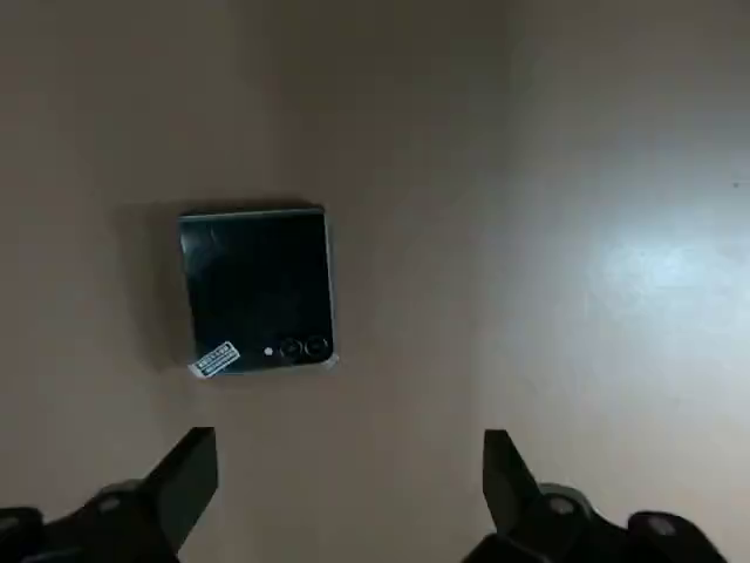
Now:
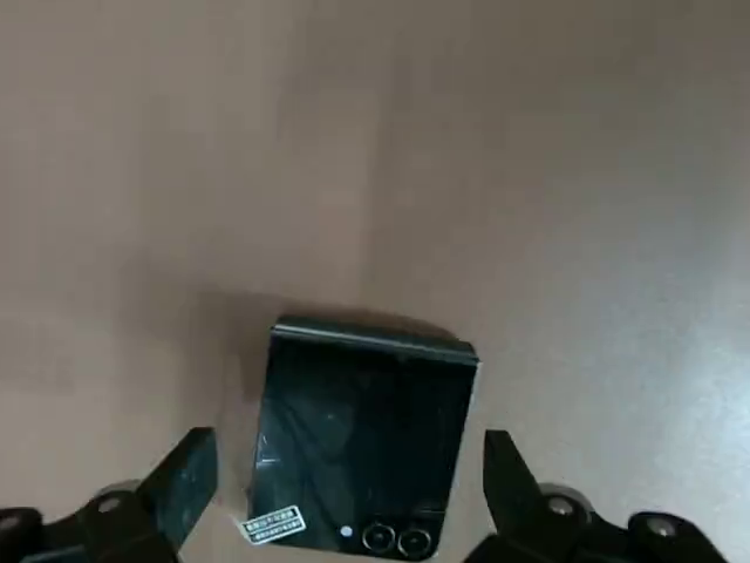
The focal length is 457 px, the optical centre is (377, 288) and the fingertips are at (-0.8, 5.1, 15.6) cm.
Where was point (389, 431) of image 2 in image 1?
[277, 271]
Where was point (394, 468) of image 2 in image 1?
[288, 297]
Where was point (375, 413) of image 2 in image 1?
[264, 261]
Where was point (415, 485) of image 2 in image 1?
[305, 305]
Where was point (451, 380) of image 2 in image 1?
[308, 227]
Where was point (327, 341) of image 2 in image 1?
[221, 219]
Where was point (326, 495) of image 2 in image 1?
[247, 328]
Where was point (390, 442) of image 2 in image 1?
[280, 280]
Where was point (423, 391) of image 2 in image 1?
[292, 238]
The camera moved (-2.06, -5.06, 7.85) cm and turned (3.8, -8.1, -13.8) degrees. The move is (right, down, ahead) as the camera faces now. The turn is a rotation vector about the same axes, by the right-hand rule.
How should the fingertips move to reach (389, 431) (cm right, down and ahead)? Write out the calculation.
Same point in image 1: (277, 271)
Lens distortion: small
Without the rotation = (277, 271) rotated by (-3.8, 8.1, 13.8) degrees = (346, 286)
Shift in y = 286 - 431 = -145 px
Pixels from centre = 286 - 288 = -2 px
Depth = (focal length * move down - pixels from centre * move ahead) / shift = (457 * (-5.06) - (-2) * 7.85) / (-145) = (-2312.42 - (-15.7)) / (-145) = -2296.72 / (-145) = 15.8 cm
Right of the camera = (x - centre x) * depth / focal length = (389 - 377) * 15.8 / 457 = 0.4 cm
Down from the camera = (y - centre y) * depth / focal length = (431 - 288) * 15.8 / 457 = 4.9 cm
Offset = (right, down, depth) - fingertips = (0.4, 4.9, 15.8) - (-0.8, 5.1, 15.6) = (1.2, -0.2, 0.2) cm
If I closed now, would that point be between the fingertips? yes
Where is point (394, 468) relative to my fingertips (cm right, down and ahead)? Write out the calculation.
Same point in image 1: (288, 297)
Lens distortion: small
Without the rotation = (288, 297) rotated by (-3.8, 8.1, 13.8) degrees = (350, 313)
Shift in y = 313 - 468 = -155 px
Pixels from centre = 313 - 288 = 25 px
Depth = (focal length * move down - pixels from centre * move ahead) / shift = (457 * (-5.06) - 25 * 7.85) / (-155) = (-2312.42 - 196.25) / (-155) = -2508.67 / (-155) = 16.2 cm
Right of the camera = (x - centre x) * depth / focal length = (394 - 377) * 16.2 / 457 = 0.6 cm
Down from the camera = (y - centre y) * depth / focal length = (468 - 288) * 16.2 / 457 = 6.4 cm
Offset = (right, down, depth) - fingertips = (0.6, 6.4, 16.2) - (-0.8, 5.1, 15.6) = (1.4, 1.3, 0.6) cm
If I closed now, would that point be between the fingertips? maybe
